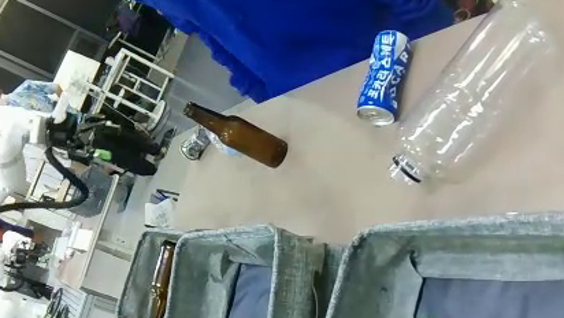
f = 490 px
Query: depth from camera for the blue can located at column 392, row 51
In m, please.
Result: 0.64m
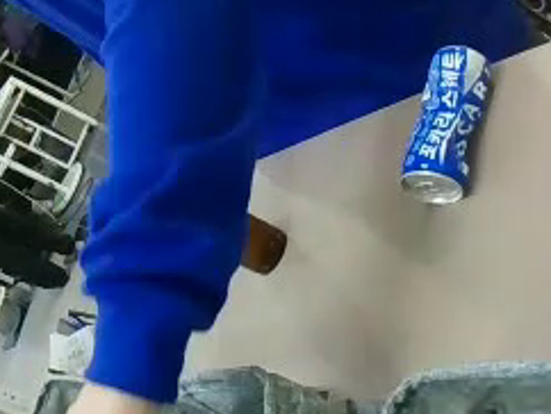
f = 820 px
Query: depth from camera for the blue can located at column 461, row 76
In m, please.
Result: 0.64m
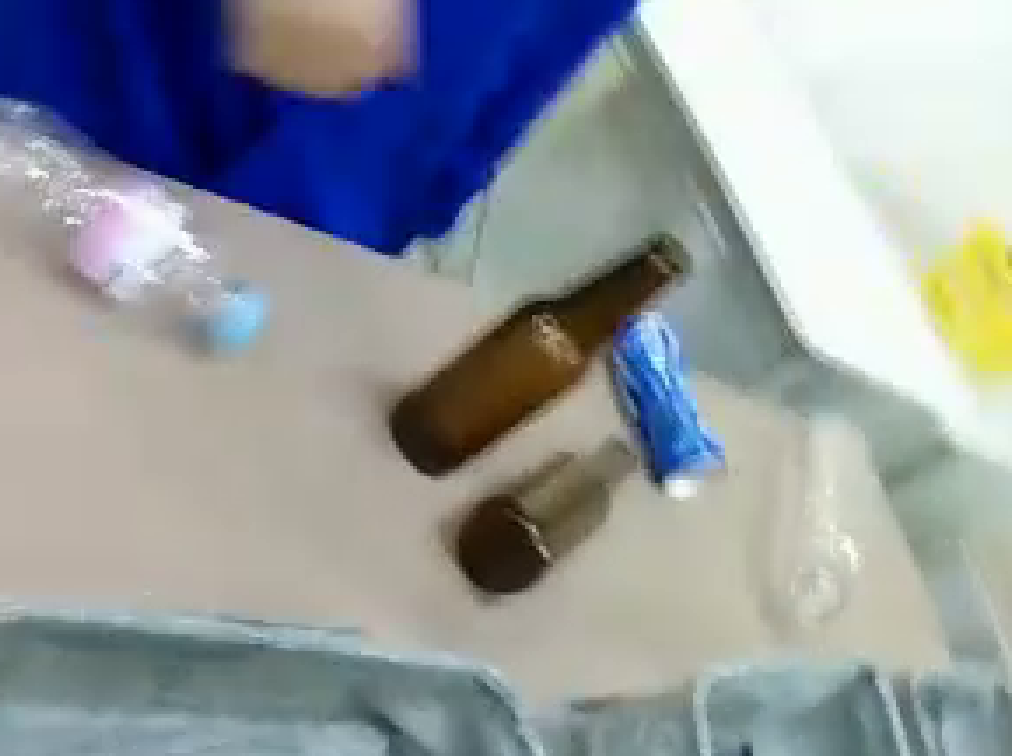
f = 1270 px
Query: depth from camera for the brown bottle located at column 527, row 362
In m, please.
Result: 0.65m
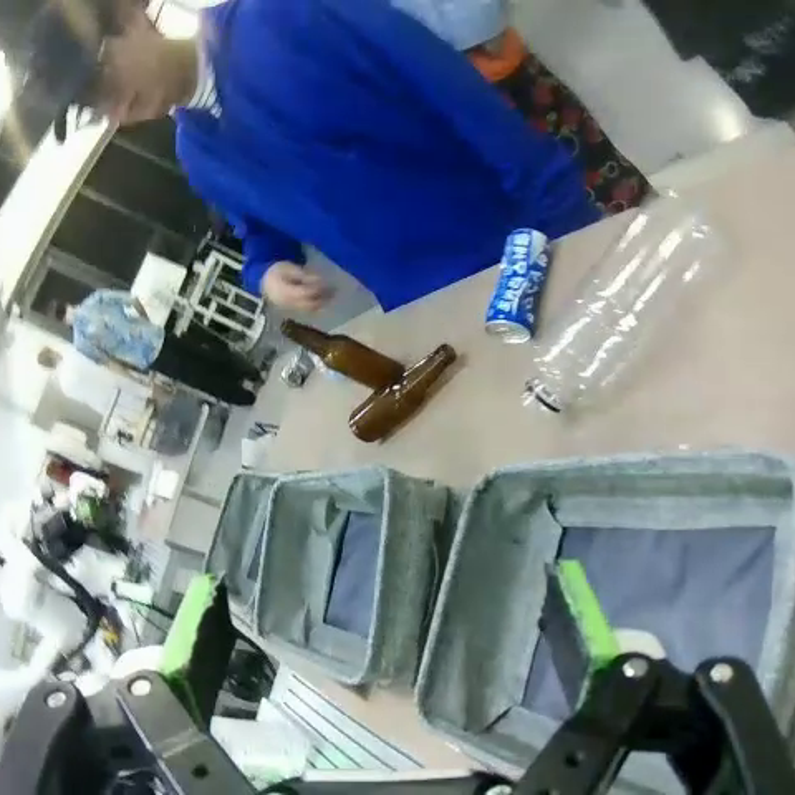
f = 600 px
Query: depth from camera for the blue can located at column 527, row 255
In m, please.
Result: 0.64m
